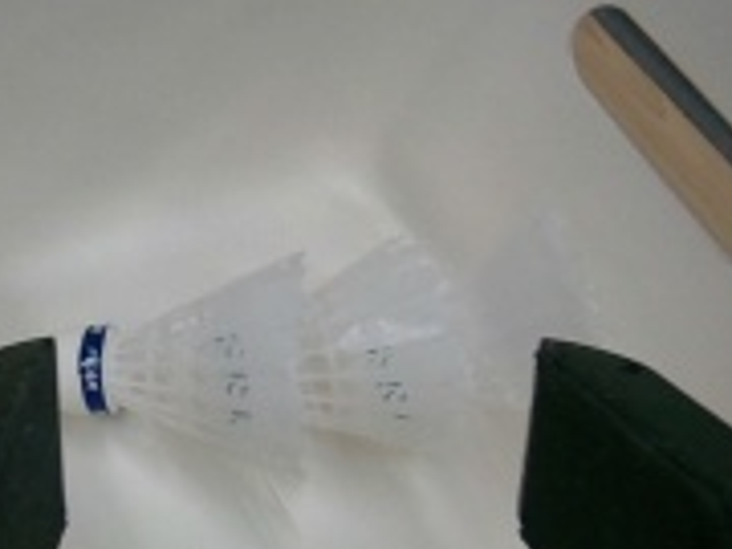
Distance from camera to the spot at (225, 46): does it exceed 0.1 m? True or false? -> True.
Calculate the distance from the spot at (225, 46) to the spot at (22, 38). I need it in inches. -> 2.5 in.
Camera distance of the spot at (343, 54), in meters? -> 0.285 m.
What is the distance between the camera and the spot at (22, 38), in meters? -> 0.216 m.
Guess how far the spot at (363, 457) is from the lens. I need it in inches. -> 10.7 in.
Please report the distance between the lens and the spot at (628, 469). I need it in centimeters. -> 8.6 cm.
